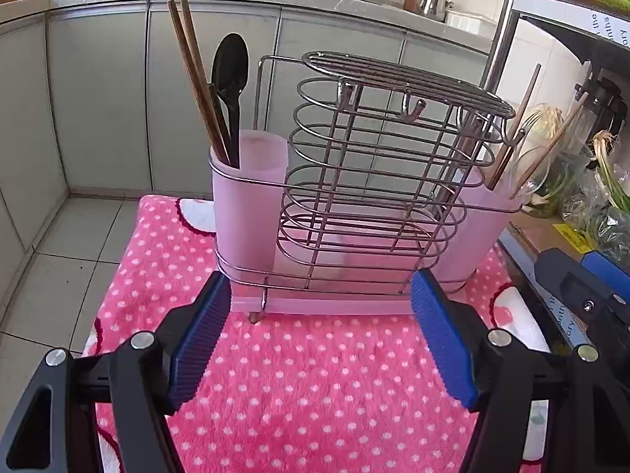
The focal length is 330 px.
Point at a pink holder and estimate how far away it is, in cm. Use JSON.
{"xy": [248, 194], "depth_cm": 22.7}
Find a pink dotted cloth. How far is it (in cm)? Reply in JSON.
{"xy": [300, 407], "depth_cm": 23.2}
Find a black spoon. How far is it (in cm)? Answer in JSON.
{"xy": [230, 67], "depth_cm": 22.9}
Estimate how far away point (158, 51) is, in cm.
81.1
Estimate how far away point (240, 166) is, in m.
0.237
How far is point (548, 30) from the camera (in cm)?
49.4
